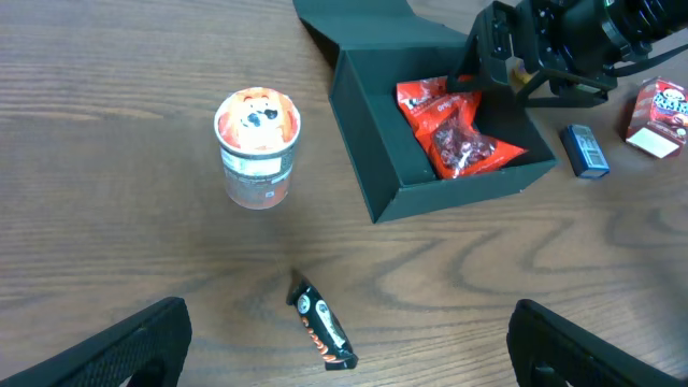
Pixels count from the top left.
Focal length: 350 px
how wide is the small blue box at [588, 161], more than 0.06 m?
no
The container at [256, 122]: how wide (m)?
approx. 0.059 m
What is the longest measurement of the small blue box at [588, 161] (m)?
approx. 0.082 m
